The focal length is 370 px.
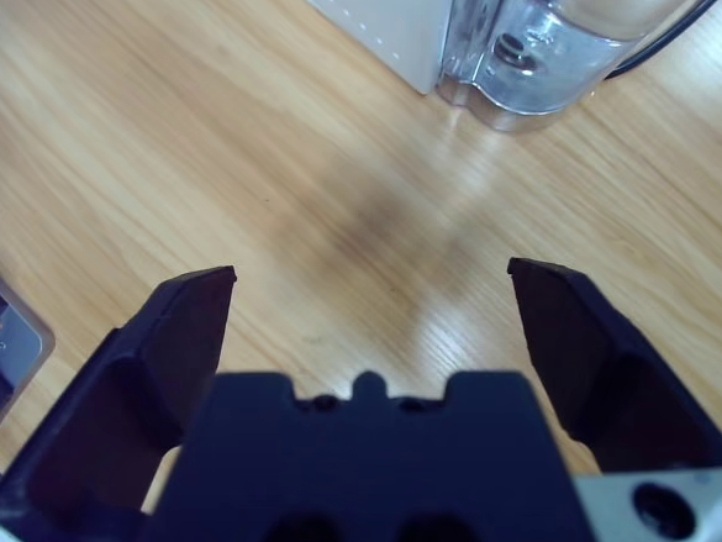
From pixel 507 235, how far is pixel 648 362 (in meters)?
0.15

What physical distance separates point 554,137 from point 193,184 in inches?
8.55

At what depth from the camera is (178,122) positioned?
23.4 cm

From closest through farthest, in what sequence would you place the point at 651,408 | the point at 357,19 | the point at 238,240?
the point at 651,408
the point at 357,19
the point at 238,240

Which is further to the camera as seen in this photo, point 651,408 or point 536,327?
point 536,327

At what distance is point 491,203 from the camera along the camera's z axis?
0.698 feet

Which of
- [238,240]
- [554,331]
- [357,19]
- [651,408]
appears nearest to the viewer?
[651,408]

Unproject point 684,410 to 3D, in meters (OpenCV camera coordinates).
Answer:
(0.055, 0.024, 0.060)

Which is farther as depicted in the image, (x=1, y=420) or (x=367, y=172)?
(x=1, y=420)

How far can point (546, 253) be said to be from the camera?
0.21 m

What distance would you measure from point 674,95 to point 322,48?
0.20m

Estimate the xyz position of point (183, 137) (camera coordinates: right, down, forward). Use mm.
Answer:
(-111, -83, 234)

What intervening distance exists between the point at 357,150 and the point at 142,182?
138mm

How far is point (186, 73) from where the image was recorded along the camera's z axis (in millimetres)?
234

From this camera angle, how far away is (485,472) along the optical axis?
0.04 meters

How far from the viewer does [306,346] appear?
225 mm

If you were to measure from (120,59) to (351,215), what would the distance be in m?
0.18

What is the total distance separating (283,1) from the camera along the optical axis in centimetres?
22.7

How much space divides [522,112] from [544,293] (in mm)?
128

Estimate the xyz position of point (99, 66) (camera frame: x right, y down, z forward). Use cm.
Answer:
(-16.8, -13.2, 24.1)

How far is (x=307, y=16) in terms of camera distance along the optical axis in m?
0.23

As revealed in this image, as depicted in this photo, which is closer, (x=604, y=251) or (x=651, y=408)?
(x=651, y=408)

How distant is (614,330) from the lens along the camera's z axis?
0.07 m
